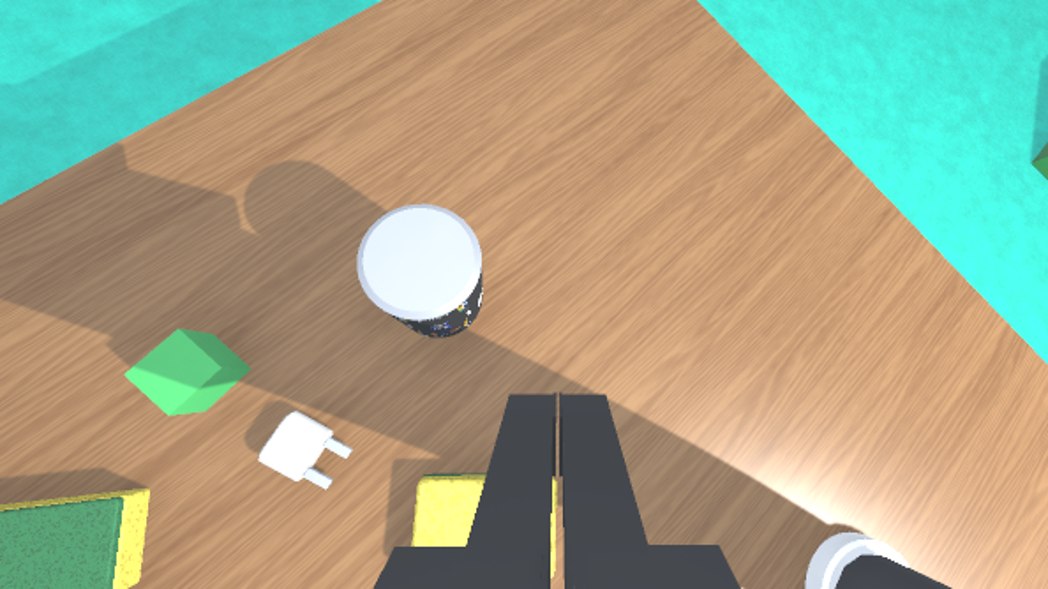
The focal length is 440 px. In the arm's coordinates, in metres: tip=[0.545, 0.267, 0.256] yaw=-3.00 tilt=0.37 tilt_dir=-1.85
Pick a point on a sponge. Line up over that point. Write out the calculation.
Sponge: pixel (69, 551)
Where the gripper would land: (513, 393)
Offset right in the image ~ -0.256 m
Offset up in the image ~ -0.087 m
Image right, in the arm's axes = (cos(yaw), sin(yaw)) = (cos(-3.00), sin(-3.00)) = (-0.990, -0.141)
Image up, in the arm's axes = (-sin(yaw), cos(yaw)) = (0.141, -0.990)
Move = offset right * image right + offset up * image up = -0.256 * (-0.990, -0.141) + (-0.087) * (0.141, -0.990) = (0.241, 0.122) m
Goal = tip + move = (0.545, 0.267) + (0.241, 0.122) = (0.786, 0.389) m
Length of the move = sqrt(0.241**2 + 0.122**2) = 0.270 m
Lined up to begin with (within 0.02 m)? 0.270 >= 0.02, so no
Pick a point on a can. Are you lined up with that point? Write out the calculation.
Can: pixel (422, 268)
Where the gripper would land: (513, 393)
Offset right in the image ~ -0.058 m
Offset up in the image ~ 0.069 m
Image right, in the arm's axes = (cos(yaw), sin(yaw)) = (cos(-3.00), sin(-3.00)) = (-0.990, -0.141)
Image up, in the arm's axes = (-sin(yaw), cos(yaw)) = (0.141, -0.990)
Move = offset right * image right + offset up * image up = -0.058 * (-0.990, -0.141) + 0.069 * (0.141, -0.990) = (0.067, -0.060) m
Goal = tip + move = (0.545, 0.267) + (0.067, -0.060) = (0.612, 0.207) m
Length of the move = sqrt(0.067**2 + (-0.060)**2) = 0.090 m
Lined up (within 0.02 m)? 0.090 >= 0.02, so no
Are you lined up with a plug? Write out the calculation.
Plug: pixel (300, 448)
Where the gripper would land: (513, 393)
Offset right in the image ~ -0.142 m
Offset up in the image ~ -0.035 m
Image right, in the arm's axes = (cos(yaw), sin(yaw)) = (cos(-3.00), sin(-3.00)) = (-0.990, -0.141)
Image up, in the arm's axes = (-sin(yaw), cos(yaw)) = (0.141, -0.990)
Move = offset right * image right + offset up * image up = -0.142 * (-0.990, -0.141) + (-0.035) * (0.141, -0.990) = (0.136, 0.055) m
Goal = tip + move = (0.545, 0.267) + (0.136, 0.055) = (0.681, 0.322) m
Length of the move = sqrt(0.136**2 + 0.055**2) = 0.147 m
Lined up (within 0.02 m)? 0.147 >= 0.02, so no
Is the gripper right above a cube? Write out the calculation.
Cube: pixel (187, 372)
Where the gripper would land: (513, 393)
Offset right in the image ~ -0.208 m
Offset up in the image ~ 0.015 m
Image right, in the arm's axes = (cos(yaw), sin(yaw)) = (cos(-3.00), sin(-3.00)) = (-0.990, -0.141)
Image up, in the arm's axes = (-sin(yaw), cos(yaw)) = (0.141, -0.990)
Move = offset right * image right + offset up * image up = -0.208 * (-0.990, -0.141) + 0.015 * (0.141, -0.990) = (0.208, 0.014) m
Goal = tip + move = (0.545, 0.267) + (0.208, 0.014) = (0.753, 0.281) m
Length of the move = sqrt(0.208**2 + 0.014**2) = 0.208 m
Lined up (within 0.02 m)? 0.208 >= 0.02, so no
